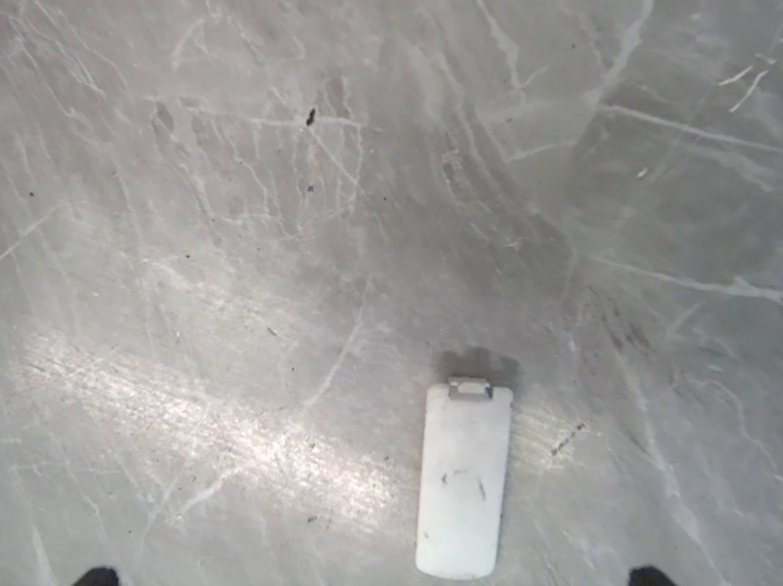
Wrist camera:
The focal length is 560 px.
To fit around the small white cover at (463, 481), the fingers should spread 0.025 m.
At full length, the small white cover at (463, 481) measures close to 0.063 m.
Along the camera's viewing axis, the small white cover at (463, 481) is 0.165 m out.
